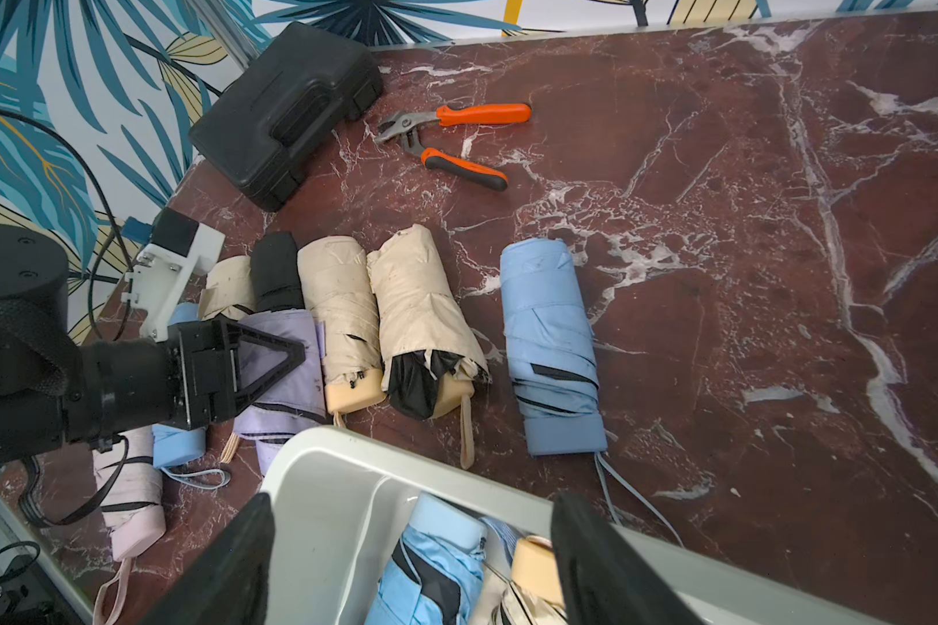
What's the distance from the claw tips to the blue umbrella @ column 428, row 578?
1) 19 cm 2) 39 cm
-> 1) 19 cm
